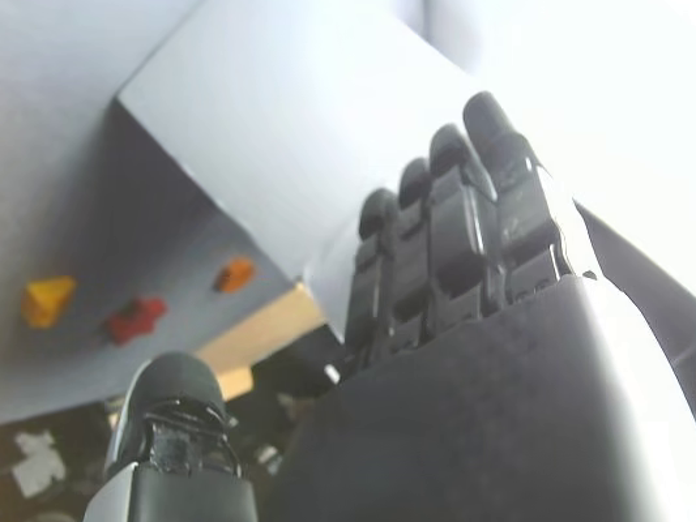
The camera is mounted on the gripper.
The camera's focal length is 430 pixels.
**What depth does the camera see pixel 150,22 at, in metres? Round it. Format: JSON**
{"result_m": 0.26}

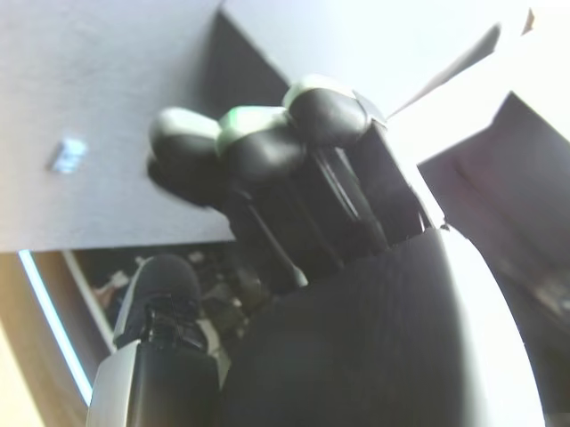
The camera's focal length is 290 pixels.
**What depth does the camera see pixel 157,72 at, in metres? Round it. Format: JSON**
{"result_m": 0.26}

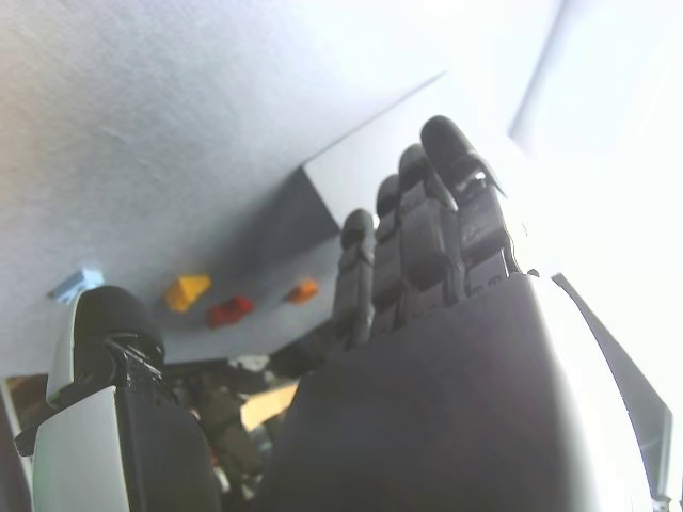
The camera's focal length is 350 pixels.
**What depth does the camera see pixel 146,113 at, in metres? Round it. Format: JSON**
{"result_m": 0.18}

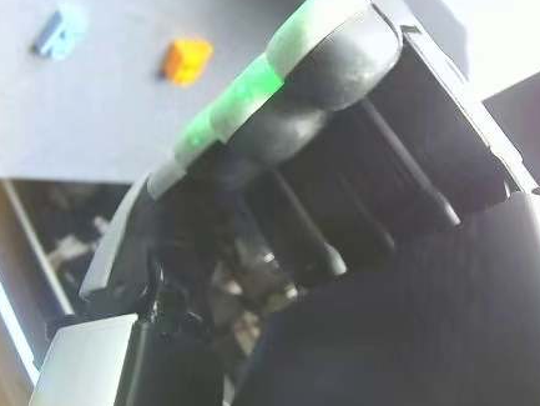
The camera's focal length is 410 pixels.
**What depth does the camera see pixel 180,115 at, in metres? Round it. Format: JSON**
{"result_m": 0.45}

